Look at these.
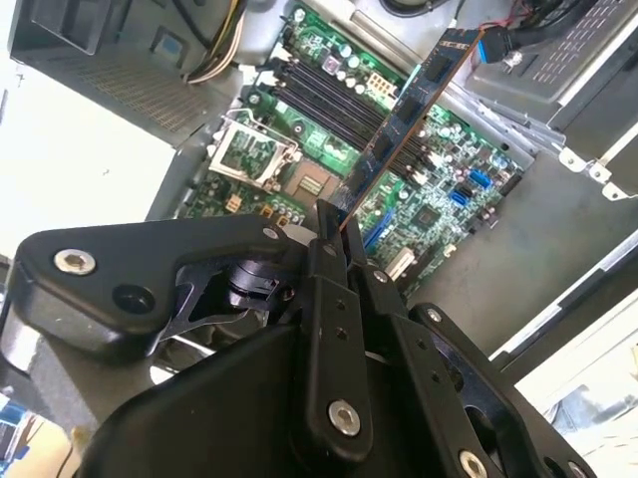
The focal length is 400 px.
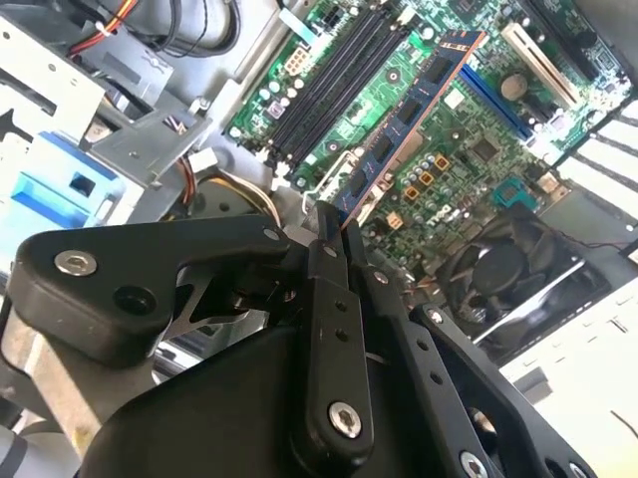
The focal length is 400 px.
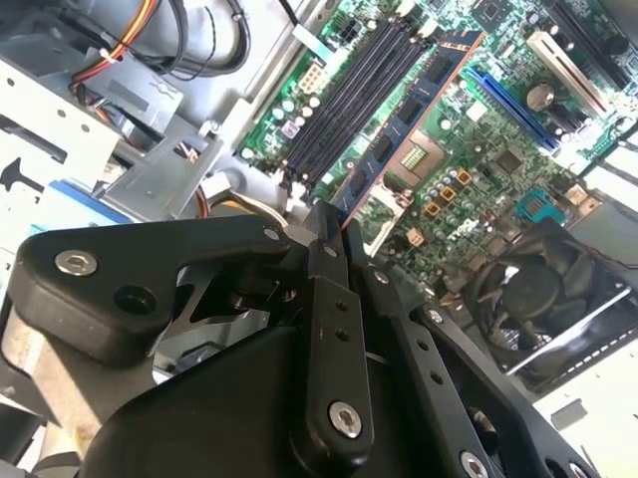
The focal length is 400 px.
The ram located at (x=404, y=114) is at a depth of 146 millimetres.
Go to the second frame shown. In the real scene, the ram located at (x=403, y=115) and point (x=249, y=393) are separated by 116 millimetres, point to point.
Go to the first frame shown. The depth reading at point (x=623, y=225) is 251 millimetres.
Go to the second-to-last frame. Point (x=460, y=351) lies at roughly 103 millimetres from the camera.
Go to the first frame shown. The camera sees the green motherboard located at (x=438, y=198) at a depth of 371 millimetres.
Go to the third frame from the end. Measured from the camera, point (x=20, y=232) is 226 millimetres away.
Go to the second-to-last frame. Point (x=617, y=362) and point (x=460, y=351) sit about 534 millimetres from each other.
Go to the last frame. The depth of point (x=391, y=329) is 94 millimetres.
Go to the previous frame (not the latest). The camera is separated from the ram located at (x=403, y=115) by 146 millimetres.
